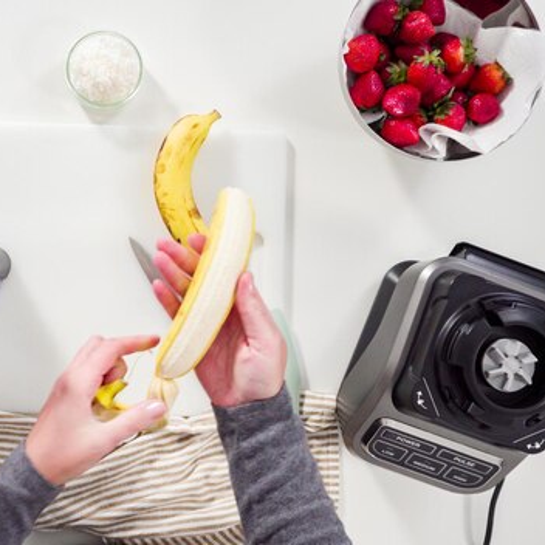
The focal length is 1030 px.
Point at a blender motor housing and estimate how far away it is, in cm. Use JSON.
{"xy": [462, 370], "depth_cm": 80.4}
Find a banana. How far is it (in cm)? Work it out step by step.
Pixel: (200, 302)
Edge pixels: (113, 414), (250, 200)
Size in the image = √((250 - 113)² + (414 - 200)²) = 254 px
True size ≈ 19.1 cm
Distance from the camera = focal length · true size / size in the image = 1030 · 19.1 / 254 = 77.5 cm
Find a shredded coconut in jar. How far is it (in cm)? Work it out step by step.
Pixel: (104, 68)
Edge pixels: (67, 62), (140, 75)
Size in the image = √((140 - 67)² + (75 - 62)²) = 74 px
True size ≈ 6.5 cm
Distance from the camera = focal length · true size / size in the image = 1030 · 6.5 / 74 = 90.5 cm
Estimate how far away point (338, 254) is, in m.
0.948
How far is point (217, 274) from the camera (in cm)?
77.5
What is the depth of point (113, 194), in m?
0.928
